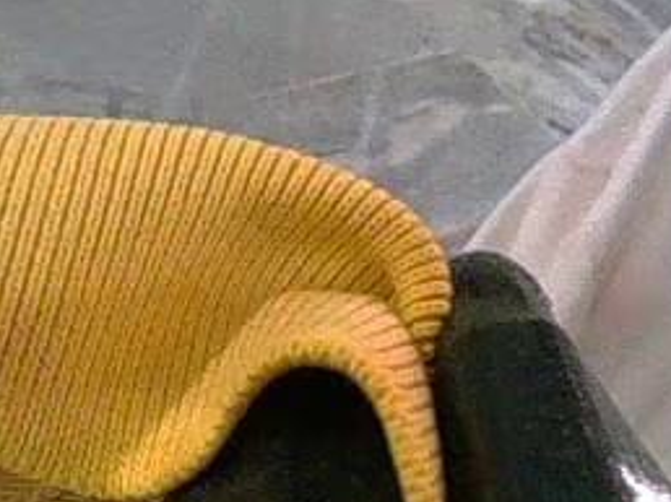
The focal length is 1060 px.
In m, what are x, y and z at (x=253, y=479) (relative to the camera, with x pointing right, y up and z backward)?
(-0.005, -0.013, -0.060)

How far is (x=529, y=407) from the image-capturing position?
6.3 cm

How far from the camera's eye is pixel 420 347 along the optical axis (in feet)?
0.224

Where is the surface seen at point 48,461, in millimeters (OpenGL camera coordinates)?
(-20, -15, -74)

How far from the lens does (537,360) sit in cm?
6.6

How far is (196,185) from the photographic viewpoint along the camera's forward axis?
7.3cm

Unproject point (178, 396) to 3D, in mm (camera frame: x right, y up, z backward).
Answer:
(-11, -10, -73)

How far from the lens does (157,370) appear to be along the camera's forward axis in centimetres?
7.4

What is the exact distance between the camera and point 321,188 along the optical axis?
0.240 ft

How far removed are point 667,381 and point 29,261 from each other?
1.490ft

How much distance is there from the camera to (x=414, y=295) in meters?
0.070

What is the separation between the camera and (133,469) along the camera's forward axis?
7.2 centimetres

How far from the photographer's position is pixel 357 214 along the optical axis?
7.3 centimetres
